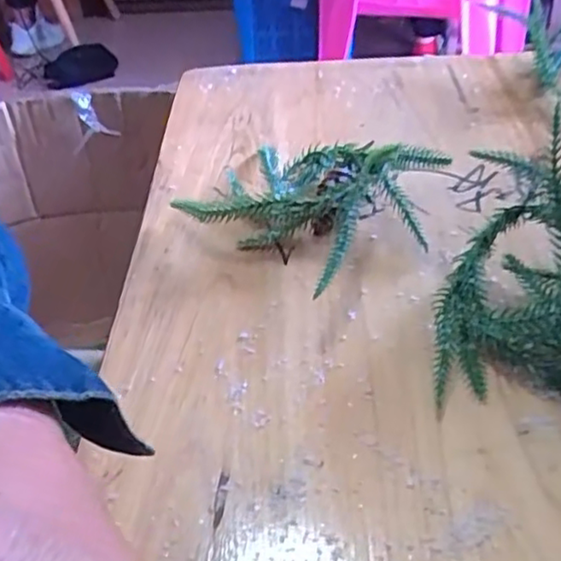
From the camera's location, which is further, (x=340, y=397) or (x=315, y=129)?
(x=315, y=129)

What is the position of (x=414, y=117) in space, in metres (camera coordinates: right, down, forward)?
(0.093, -0.113, 0.459)

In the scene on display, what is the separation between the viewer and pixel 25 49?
2.41m

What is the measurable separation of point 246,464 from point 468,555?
0.277ft

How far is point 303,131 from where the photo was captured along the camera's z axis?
44.4 cm

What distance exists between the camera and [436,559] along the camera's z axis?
220 millimetres

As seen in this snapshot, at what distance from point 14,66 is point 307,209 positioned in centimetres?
239.1

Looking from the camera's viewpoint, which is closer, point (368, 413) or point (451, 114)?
point (368, 413)

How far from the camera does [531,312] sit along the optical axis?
0.866 ft

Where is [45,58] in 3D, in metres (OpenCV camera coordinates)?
(-0.836, -0.791, 2.379)

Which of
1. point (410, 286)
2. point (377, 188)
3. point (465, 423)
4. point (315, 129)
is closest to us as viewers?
point (465, 423)

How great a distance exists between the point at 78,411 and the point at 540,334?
183 millimetres

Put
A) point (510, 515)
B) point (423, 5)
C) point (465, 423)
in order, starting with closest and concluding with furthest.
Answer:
point (510, 515) → point (465, 423) → point (423, 5)

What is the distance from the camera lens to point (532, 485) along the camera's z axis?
23.7cm

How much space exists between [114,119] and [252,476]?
928mm

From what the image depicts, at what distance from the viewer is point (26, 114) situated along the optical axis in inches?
42.90

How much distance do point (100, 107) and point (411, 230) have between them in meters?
0.85

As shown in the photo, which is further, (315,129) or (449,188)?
(315,129)

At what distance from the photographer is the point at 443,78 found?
478 mm

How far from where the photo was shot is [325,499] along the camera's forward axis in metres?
0.24

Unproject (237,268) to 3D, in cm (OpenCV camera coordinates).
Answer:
(-2.2, -0.6, 34.0)

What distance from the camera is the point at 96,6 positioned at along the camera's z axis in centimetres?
264.3

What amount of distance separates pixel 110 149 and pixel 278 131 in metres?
0.72
